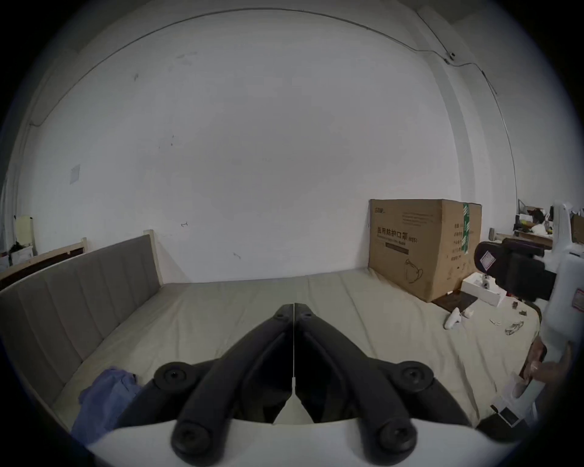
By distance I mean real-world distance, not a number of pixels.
pixel 309,222 to pixel 370,173 straight line ... 581 mm
depth of pixel 309,222 ... 1111 mm
Euclidean pixel 215,185–pixel 244,95 ... 666 mm
straight-line distance pixel 356,249 to pixel 202,196 ... 1107 mm
pixel 202,196 observed depth ... 979 mm
pixel 356,249 depth (from camera) ... 1196 mm
pixel 215,185 z distance from camera ... 983 mm
estimated depth of pixel 244,95 ... 901 mm
